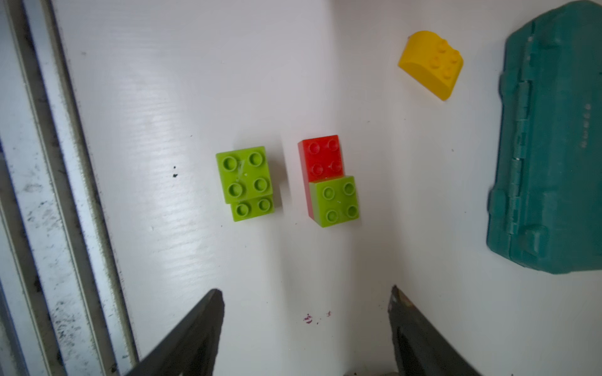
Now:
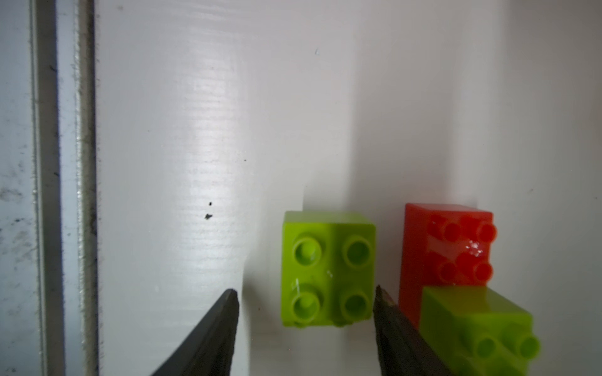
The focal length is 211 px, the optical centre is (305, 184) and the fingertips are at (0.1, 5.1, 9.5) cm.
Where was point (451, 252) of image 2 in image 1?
[317, 158]
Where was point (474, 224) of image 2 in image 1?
[326, 142]
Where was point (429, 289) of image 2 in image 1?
[311, 182]
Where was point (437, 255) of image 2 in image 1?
[311, 163]
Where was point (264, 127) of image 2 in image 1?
[198, 113]
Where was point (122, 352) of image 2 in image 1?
[136, 275]
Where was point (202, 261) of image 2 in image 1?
[177, 204]
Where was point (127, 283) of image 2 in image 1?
[129, 229]
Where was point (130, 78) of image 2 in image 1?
[101, 97]
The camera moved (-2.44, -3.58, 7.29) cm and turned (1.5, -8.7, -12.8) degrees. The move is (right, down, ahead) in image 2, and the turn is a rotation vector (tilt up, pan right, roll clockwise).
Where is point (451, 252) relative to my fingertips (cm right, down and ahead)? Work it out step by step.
Same point in image 1: (317, 158)
Lens distortion: small
Corrected for the turn = (317, 158) rotated by (-1.5, 8.7, 12.8) degrees = (354, 170)
Disparity in x = 354 - 451 = -97 px
Pixels from centre = 354 - 305 = 49 px
Depth = (focal length · move right - pixels from centre · move ahead) / disparity = (211 · (-2.44) - 49 · 7.29) / (-97) = (-514.84 - 357.21) / (-97) = -872.05 / (-97) = 9.0 cm
Right of the camera ≈ 6.2 cm
Down from the camera ≈ 2.7 cm
From the fingertips = (right, down, depth) - fingertips = (6.2, 2.7, 9.0) - (0.1, 5.1, 9.5) = (6.1, -2.4, -0.5) cm
Between the fingers? no
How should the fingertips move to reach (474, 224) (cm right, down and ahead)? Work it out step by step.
Same point in image 1: (326, 142)
Lens distortion: small
Corrected for the turn = (326, 142) rotated by (-1.5, 8.7, 12.8) degrees = (367, 156)
Disparity in x = 367 - 474 = -107 px
Pixels from centre = 367 - 305 = 62 px
Depth = (focal length · move right - pixels from centre · move ahead) / disparity = (211 · (-2.44) - 62 · 7.29) / (-107) = (-514.84 - 451.98) / (-107) = -966.82 / (-107) = 9.0 cm
Right of the camera = (x - centre x) · depth / focal length = (474 - 305) · 9.0 / 211 = 7.2 cm
Down from the camera = (y - centre y) · depth / focal length = (224 - 184) · 9.0 / 211 = 1.7 cm
From the fingertips = (right, down, depth) - fingertips = (7.2, 1.7, 9.0) - (0.1, 5.1, 9.5) = (7.1, -3.4, -0.5) cm
Between the fingers? no
